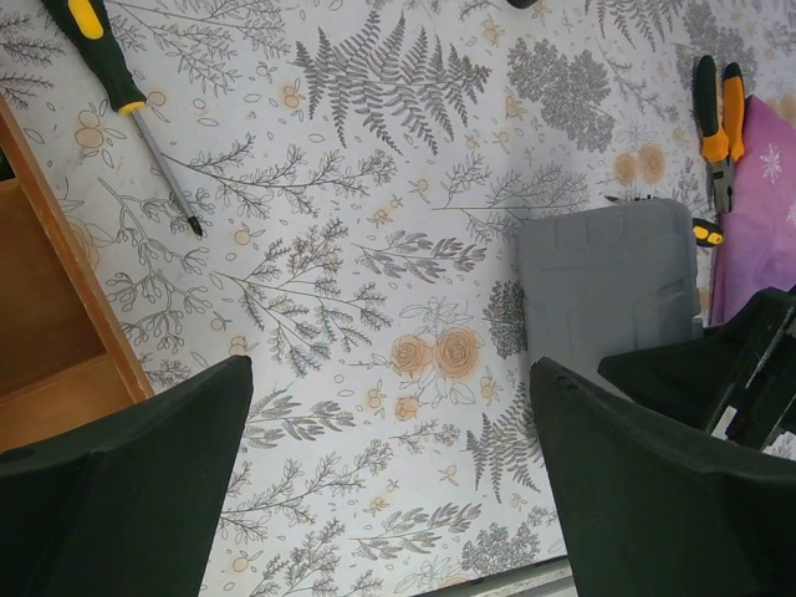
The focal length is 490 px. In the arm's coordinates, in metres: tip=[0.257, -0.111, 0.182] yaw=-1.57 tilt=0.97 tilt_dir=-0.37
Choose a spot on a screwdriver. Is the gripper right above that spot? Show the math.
Screwdriver: pixel (81, 19)
Going straight down, the gripper lands at: (264, 335)
Offset right in the picture ≈ -0.095 m
Offset up in the picture ≈ 0.159 m
Picture right, in the arm's axes = (cos(yaw), sin(yaw)) = (cos(-1.57), sin(-1.57)) = (0.001, -1.000)
Picture up, in the arm's axes = (-sin(yaw), cos(yaw)) = (1.000, 0.001)
Move = offset right · picture right + offset up · picture up = -0.095 · (0.001, -1.000) + 0.159 · (1.000, 0.001) = (0.159, 0.095) m
New position = tip + move = (0.257, -0.111) + (0.159, 0.095) = (0.416, -0.016) m
Length of the move = √(0.159² + 0.095²) = 0.185 m
Lined up (within 0.02 m)? 0.185 ≥ 0.02, so no
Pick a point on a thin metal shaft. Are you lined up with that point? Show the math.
Thin metal shaft: pixel (187, 208)
Going straight down, the gripper lands at: (264, 335)
Offset right in the picture ≈ -0.045 m
Offset up in the picture ≈ 0.074 m
Picture right, in the arm's axes = (cos(yaw), sin(yaw)) = (cos(-1.57), sin(-1.57)) = (0.001, -1.000)
Picture up, in the arm's axes = (-sin(yaw), cos(yaw)) = (1.000, 0.001)
Move = offset right · picture right + offset up · picture up = -0.045 · (0.001, -1.000) + 0.074 · (1.000, 0.001) = (0.074, 0.045) m
New position = tip + move = (0.257, -0.111) + (0.074, 0.045) = (0.331, -0.066) m
Length of the move = √(0.074² + 0.045²) = 0.087 m
Lined up (within 0.02 m)? 0.087 ≥ 0.02, so no
